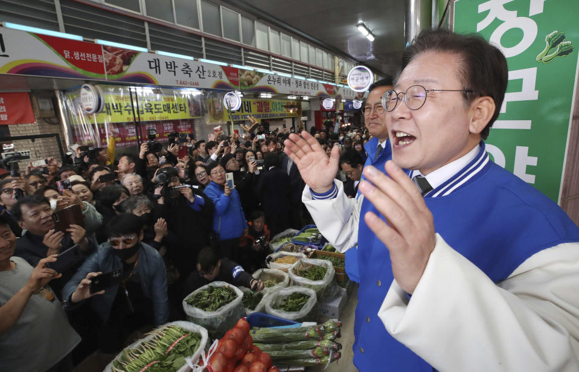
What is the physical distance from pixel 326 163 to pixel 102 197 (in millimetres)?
2861

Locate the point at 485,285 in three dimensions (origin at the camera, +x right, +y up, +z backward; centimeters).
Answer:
(37, -19, -51)

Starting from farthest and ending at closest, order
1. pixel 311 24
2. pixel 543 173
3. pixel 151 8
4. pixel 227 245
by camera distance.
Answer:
pixel 311 24 → pixel 151 8 → pixel 227 245 → pixel 543 173

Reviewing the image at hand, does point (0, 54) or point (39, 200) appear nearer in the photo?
point (39, 200)

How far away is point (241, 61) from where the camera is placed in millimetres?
10305

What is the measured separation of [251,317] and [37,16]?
7407 mm

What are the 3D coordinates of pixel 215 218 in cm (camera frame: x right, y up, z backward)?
(-97, -42, -346)

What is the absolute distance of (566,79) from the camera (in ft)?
4.85

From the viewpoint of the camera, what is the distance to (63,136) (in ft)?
23.3

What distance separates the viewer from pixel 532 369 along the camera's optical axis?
1.60 ft

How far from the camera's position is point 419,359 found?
0.95 meters

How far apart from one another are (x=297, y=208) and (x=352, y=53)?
40.5 ft

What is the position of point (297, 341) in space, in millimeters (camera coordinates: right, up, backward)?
(63, -1150, -1966)

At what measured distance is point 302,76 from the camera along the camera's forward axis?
46.4 feet

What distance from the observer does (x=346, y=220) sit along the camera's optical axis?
53.2 inches

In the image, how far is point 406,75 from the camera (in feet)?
3.15

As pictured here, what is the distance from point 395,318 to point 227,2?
28.1ft

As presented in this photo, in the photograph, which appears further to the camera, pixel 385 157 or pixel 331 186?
pixel 385 157

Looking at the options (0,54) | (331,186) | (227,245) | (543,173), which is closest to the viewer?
(331,186)

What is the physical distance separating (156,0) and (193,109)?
10.1 feet

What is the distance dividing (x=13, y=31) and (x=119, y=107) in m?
2.49

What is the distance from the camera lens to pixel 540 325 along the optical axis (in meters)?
0.51

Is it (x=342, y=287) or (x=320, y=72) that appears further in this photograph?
(x=320, y=72)
